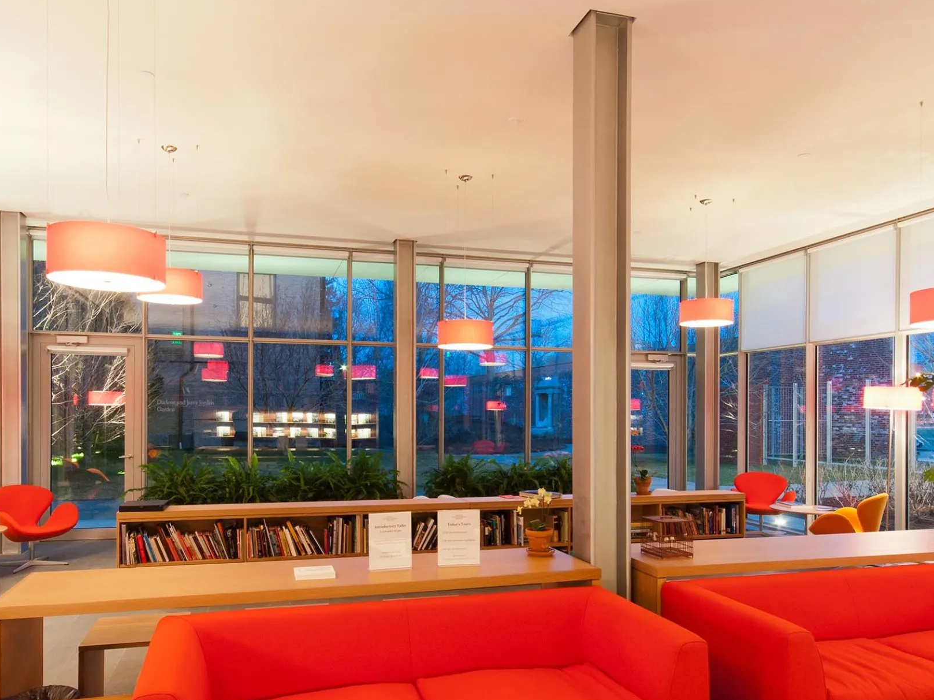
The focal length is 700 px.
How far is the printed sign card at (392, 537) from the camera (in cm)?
353.3
